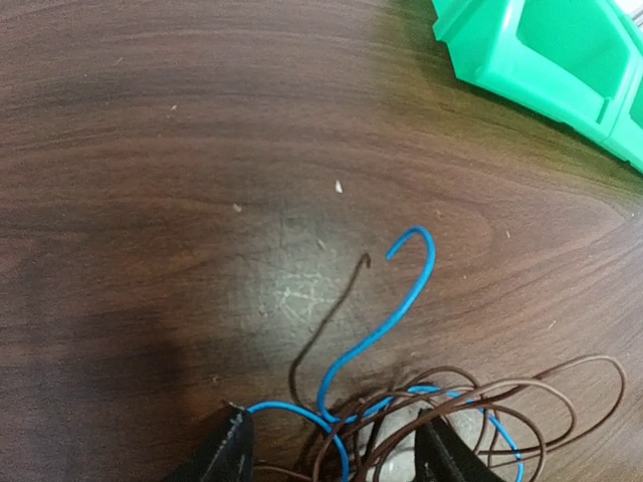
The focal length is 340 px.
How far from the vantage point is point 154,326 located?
95 mm

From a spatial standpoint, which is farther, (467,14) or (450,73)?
(450,73)

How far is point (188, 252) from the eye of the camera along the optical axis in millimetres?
104

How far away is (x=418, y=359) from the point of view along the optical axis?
4.71 inches

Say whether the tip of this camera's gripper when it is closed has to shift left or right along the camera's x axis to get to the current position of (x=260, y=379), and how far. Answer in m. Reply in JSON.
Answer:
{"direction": "left", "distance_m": 0.023}

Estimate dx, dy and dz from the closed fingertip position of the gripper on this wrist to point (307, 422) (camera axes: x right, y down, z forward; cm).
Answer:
(-0.8, 0.4, 0.9)

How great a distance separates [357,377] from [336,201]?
6.4cm

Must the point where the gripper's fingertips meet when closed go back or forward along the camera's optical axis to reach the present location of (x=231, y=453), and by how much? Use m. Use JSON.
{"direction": "back", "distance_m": 0.020}

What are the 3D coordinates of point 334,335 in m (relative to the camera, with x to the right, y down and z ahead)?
(0.001, 0.029, 0.112)

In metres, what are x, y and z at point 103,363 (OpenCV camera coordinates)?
(-0.071, 0.035, 0.086)

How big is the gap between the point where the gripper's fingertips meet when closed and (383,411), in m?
0.023

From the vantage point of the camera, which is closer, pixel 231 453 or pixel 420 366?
pixel 231 453

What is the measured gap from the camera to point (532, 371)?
137mm

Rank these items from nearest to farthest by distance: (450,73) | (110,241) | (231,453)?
1. (231,453)
2. (110,241)
3. (450,73)

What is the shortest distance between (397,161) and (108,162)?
0.376 ft

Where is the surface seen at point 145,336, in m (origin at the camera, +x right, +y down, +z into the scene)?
(-0.058, 0.027, 0.093)

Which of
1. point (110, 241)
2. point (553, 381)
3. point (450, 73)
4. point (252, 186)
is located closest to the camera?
point (110, 241)

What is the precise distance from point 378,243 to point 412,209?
0.89 inches

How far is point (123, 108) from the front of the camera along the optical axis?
10.6cm

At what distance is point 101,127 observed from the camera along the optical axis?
102 millimetres

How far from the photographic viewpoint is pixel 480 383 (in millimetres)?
126

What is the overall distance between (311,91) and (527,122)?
0.476 feet

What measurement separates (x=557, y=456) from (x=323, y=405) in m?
0.141

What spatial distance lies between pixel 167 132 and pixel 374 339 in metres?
0.106

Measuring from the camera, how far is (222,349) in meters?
0.100

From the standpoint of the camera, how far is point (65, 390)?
0.261ft
